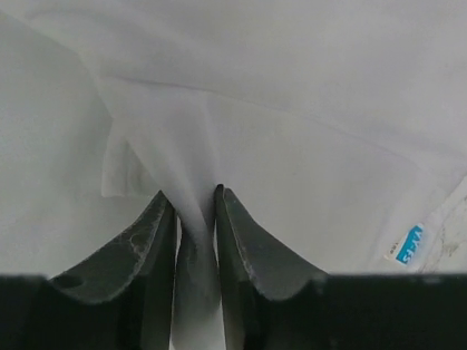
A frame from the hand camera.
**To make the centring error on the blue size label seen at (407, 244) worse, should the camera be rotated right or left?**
left

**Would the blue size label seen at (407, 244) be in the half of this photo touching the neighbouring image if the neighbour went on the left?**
no

